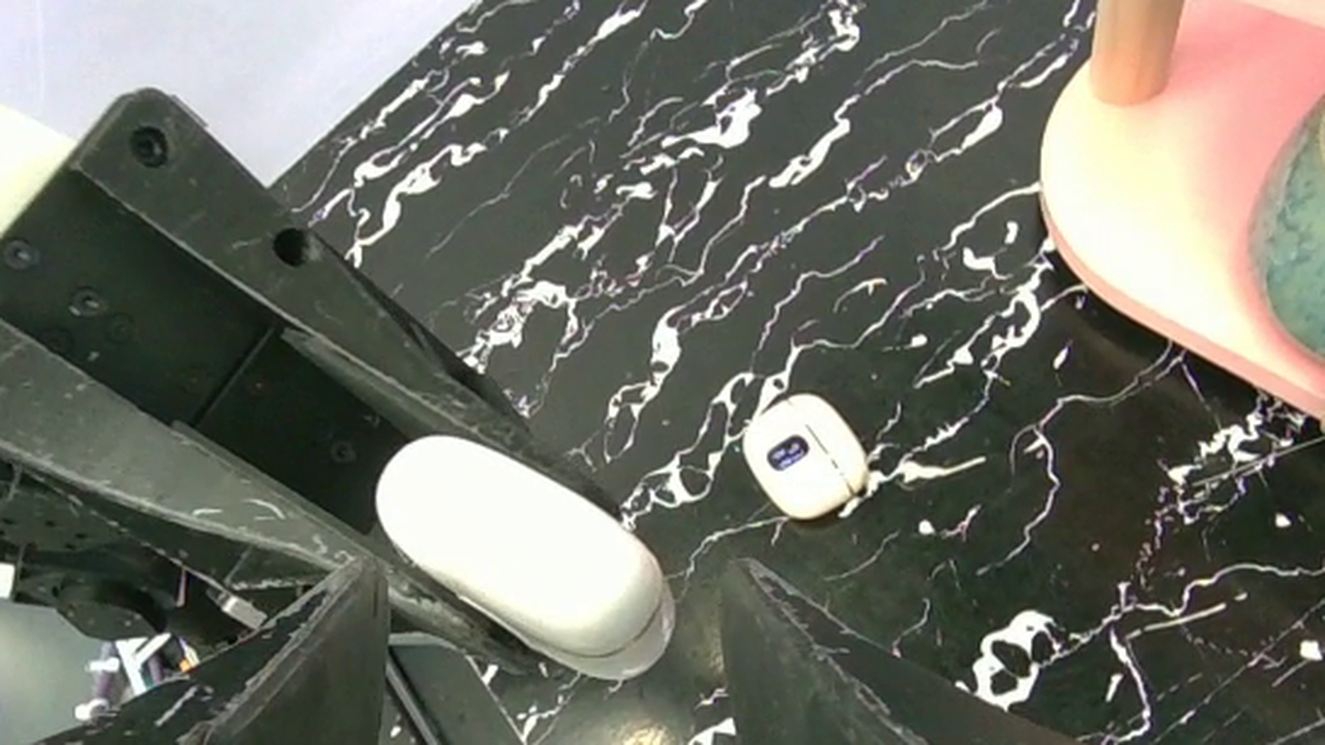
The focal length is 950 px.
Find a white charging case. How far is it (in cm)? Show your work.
Position in the image: (503, 535)
Endpoints: (394, 459), (664, 648)
Span in pixels = √((664 − 394)² + (648 − 459)²) = 330 px
Physical span ≈ 5.5 cm
Distance = focal length × physical span ÷ span in pixels = 950 × 5.5 ÷ 330 = 15.8 cm
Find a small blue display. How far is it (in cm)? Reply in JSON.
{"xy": [794, 445], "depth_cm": 41.5}
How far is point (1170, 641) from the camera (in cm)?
35.2
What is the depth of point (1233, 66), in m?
0.399
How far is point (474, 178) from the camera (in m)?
0.589
